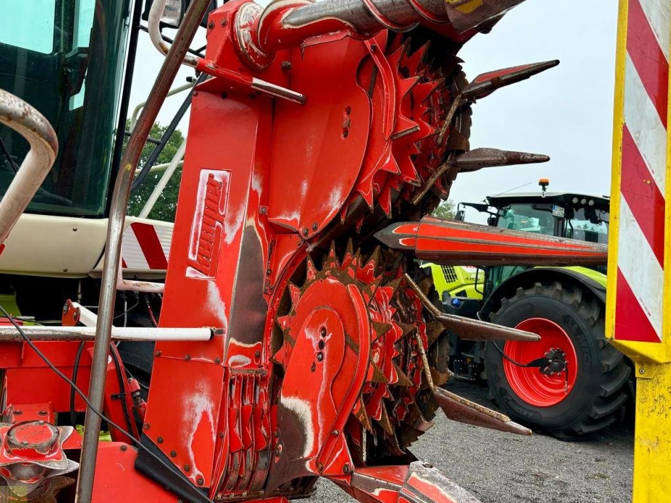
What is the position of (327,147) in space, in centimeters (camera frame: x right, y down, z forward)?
(-2, -31, 202)

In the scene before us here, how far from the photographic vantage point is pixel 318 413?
1906mm

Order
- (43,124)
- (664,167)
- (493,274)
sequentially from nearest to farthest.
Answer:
(43,124), (664,167), (493,274)

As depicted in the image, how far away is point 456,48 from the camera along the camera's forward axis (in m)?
2.03

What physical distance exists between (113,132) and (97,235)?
0.40 meters

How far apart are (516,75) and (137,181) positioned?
176 centimetres

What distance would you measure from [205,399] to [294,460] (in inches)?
12.8

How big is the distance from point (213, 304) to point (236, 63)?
745 mm

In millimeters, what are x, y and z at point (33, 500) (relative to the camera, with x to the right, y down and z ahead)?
(-811, 670, 1861)

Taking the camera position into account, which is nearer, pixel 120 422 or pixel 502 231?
pixel 502 231

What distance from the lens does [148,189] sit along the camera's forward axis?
1000 cm

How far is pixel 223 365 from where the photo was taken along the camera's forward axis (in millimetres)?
2029

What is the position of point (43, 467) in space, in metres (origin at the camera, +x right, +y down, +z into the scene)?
(-0.77, 0.57, 1.81)

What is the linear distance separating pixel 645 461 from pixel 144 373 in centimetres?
198

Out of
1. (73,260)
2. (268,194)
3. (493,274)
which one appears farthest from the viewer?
(493,274)

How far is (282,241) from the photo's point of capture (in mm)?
2126

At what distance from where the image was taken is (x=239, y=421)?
2029mm

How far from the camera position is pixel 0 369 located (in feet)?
7.06

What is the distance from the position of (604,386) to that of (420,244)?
3.88 m

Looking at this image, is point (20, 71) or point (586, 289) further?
point (586, 289)

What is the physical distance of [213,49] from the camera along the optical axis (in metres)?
2.06

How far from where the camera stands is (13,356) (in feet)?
7.03

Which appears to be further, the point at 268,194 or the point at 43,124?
the point at 268,194
